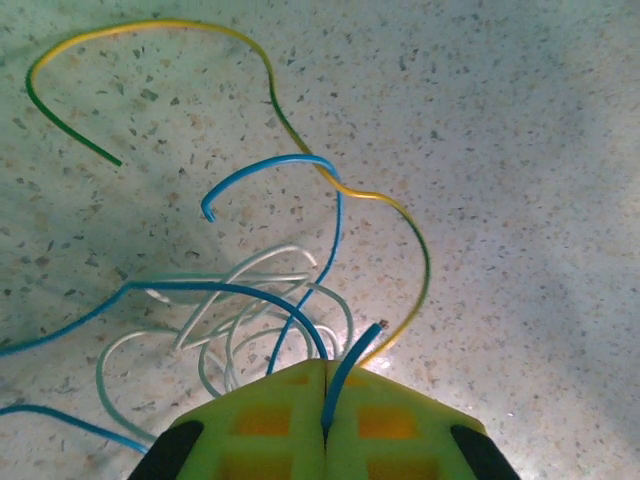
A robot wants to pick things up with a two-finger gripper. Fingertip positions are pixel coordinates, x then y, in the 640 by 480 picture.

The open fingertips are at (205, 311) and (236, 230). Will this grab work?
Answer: No

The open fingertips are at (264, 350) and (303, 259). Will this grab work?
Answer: Yes

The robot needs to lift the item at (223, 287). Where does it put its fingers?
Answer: [[239, 334], [268, 254]]

